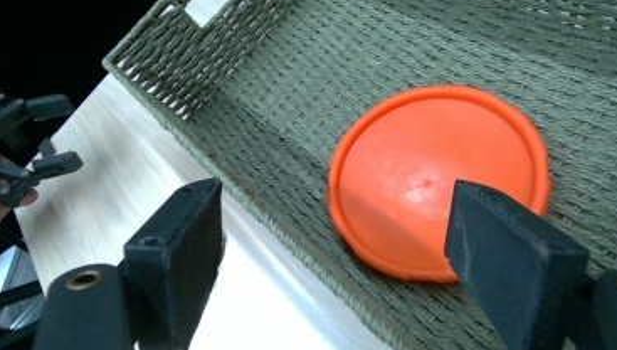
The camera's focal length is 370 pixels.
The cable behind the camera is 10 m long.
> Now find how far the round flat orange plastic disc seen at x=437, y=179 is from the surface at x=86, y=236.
392 mm
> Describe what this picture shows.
A dark gripper reaches over a woven grey-green basket with a flat, round orange disc in it, and another gripper is partly visible at the left.
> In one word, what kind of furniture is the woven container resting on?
Table
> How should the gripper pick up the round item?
Gently, by its raised rim
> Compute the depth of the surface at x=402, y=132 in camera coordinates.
284 mm
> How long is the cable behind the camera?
10 m
